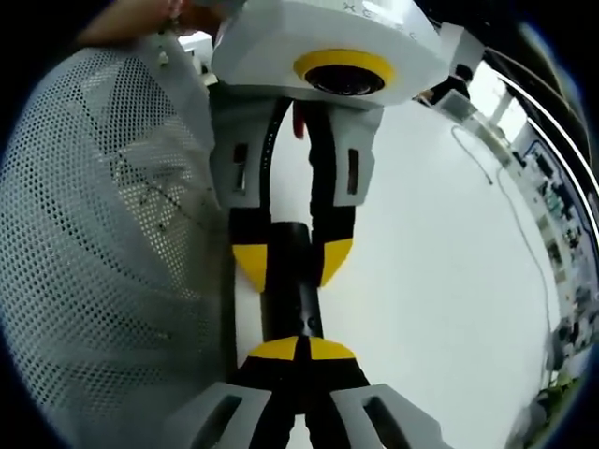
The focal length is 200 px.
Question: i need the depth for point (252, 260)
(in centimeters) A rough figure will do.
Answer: 12 cm

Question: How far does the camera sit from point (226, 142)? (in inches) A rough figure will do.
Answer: 3 in

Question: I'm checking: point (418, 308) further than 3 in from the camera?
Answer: yes

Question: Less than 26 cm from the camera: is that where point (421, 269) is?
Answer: yes

